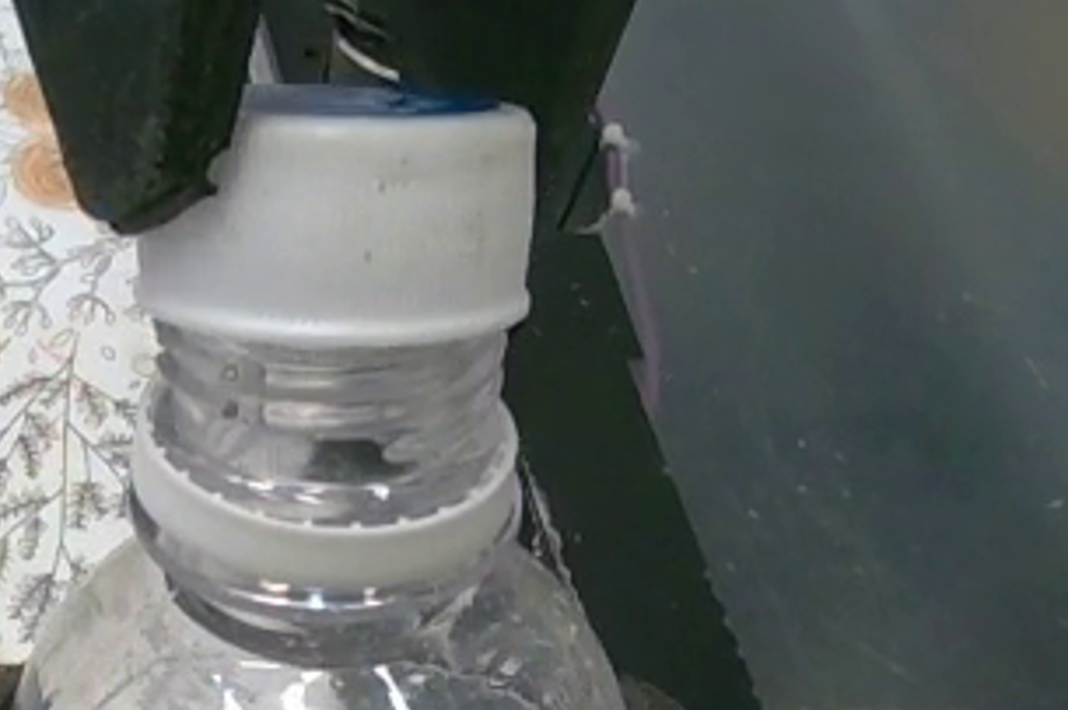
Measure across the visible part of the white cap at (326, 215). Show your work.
Physical size ≈ 2.4 cm
Endpoints: (186, 210), (529, 224)
Size in pixels = √((529 − 186)² + (224 − 210)²) = 343 px
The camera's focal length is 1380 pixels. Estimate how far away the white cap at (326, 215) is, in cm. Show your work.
Distance from the camera = focal length × physical size ÷ size in pixels = 1380 × 2.4 ÷ 343 = 9.7 cm
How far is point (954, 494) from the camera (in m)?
0.531
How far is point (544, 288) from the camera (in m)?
0.542
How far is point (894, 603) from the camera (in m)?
0.497
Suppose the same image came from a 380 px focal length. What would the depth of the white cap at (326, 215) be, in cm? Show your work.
Distance from the camera = focal length × physical size ÷ size in pixels = 380 × 2.4 ÷ 343 = 2.7 cm
